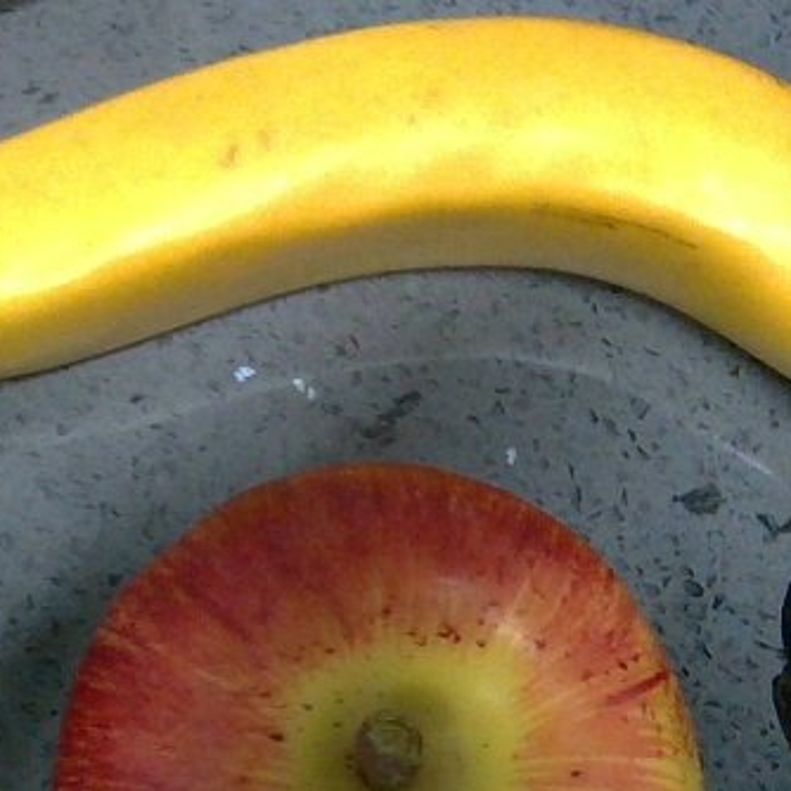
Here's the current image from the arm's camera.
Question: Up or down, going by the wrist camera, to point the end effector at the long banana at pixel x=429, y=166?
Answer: Up in the wrist-cam view.

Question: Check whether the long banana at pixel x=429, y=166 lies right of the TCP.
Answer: yes

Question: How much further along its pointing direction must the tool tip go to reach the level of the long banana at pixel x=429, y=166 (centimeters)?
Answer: Estimated 6.4 cm.

